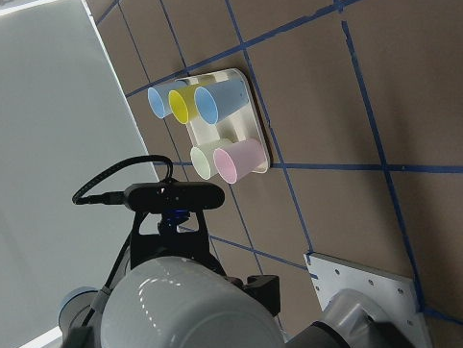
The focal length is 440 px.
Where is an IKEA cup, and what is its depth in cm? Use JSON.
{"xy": [235, 160], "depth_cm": 84.9}
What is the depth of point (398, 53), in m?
0.55
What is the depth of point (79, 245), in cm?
173.8
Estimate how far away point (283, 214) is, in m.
0.94
